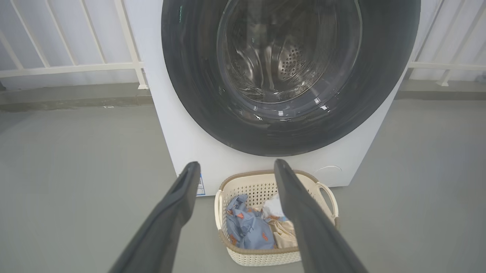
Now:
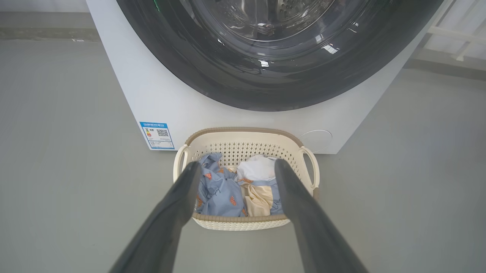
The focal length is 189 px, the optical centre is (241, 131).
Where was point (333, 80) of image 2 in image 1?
[333, 127]
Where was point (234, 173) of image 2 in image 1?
[260, 211]
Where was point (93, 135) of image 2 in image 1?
[132, 189]
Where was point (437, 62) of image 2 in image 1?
[424, 90]
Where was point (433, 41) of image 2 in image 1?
[416, 72]
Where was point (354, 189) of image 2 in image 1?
[371, 217]
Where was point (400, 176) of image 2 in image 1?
[411, 200]
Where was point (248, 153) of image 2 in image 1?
[270, 192]
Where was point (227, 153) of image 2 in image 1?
[252, 194]
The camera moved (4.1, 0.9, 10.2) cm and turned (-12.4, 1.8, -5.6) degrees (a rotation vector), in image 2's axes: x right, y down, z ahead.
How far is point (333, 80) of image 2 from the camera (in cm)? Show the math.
Match in image 1: (333, 127)
Lens distortion: small
Without the rotation = (333, 127) rotated by (12.4, -1.8, 5.6) degrees = (330, 95)
Parallax in y = 95 - 80 = 15 px
Pixels from centre = 95 - 131 = -36 px
Depth = (focal length × move down - pixels from centre × move ahead) / parallax = (189 × 0.9 - (-36) × 10.2) / 15 = (170.1 - (-367.2)) / 15 = 537.3 / 15 = 35.8 cm
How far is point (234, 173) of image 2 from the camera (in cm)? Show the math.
Match in image 1: (260, 211)
Lens distortion: small
Without the rotation = (260, 211) rotated by (12.4, -1.8, 5.6) degrees = (248, 167)
Parallax in x = 248 - 234 = 14 px
Pixels from centre = 248 - 241 = 7 px
Depth = (focal length × move right - pixels from centre × move ahead) / parallax = (189 × 4.1 - 7 × 10.2) / 14 = (774.9 - 71.4) / 14 = 703.5 / 14 = 50.2 cm
